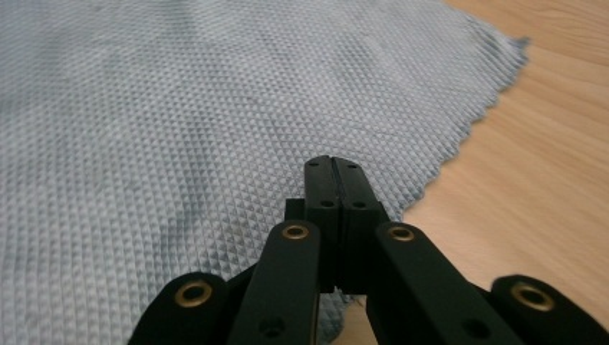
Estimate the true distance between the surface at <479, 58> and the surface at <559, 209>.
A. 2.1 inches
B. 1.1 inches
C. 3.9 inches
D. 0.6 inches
C.

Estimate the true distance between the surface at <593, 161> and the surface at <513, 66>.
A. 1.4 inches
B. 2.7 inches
B.

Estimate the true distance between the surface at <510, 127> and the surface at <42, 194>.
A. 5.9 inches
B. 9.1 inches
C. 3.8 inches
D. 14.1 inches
B.

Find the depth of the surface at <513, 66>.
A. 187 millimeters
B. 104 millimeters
A.

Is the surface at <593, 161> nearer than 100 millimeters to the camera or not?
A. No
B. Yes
A.

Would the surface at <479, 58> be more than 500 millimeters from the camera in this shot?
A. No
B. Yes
A.

